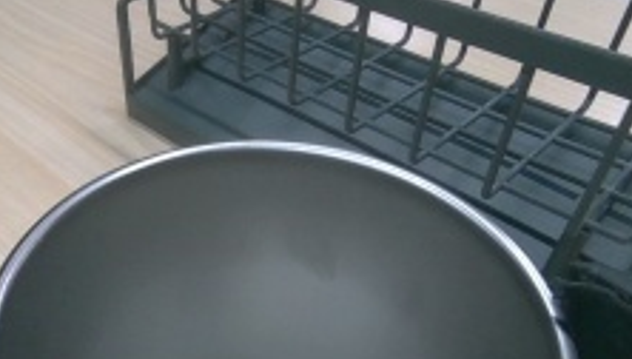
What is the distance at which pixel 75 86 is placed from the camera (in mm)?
333

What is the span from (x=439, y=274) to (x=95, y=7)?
381 mm

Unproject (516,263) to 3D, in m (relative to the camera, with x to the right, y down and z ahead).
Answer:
(0.028, 0.012, 0.095)

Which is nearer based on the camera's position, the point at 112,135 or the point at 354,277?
the point at 354,277

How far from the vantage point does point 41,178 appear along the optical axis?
0.880ft

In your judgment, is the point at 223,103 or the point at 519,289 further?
the point at 223,103

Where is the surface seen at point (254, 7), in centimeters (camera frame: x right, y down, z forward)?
(-3.3, -8.8, 32.6)

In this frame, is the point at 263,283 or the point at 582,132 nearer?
the point at 263,283

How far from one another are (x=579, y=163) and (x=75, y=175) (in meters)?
0.206

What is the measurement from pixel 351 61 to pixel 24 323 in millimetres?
233

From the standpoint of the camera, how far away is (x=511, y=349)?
94 millimetres

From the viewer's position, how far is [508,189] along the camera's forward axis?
245mm

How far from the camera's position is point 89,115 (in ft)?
1.020

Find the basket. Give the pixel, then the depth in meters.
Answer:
(462, 84), 0.281 meters

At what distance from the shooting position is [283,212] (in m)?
0.115

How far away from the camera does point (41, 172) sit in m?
0.271

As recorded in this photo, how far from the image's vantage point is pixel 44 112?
31.0 cm

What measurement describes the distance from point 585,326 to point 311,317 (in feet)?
0.163
